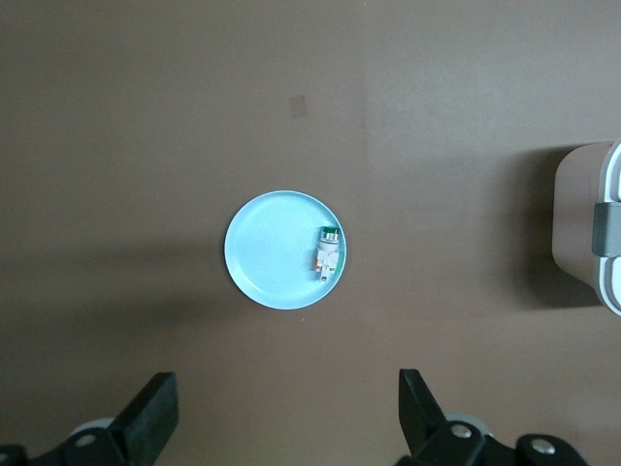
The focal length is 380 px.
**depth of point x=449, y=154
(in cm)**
56.1

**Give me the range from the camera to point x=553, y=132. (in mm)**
556

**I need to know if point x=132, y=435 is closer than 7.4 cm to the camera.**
no

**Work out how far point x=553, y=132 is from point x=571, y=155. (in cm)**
5.0

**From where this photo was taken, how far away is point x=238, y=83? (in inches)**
21.3

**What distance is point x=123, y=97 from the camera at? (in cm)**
54.3

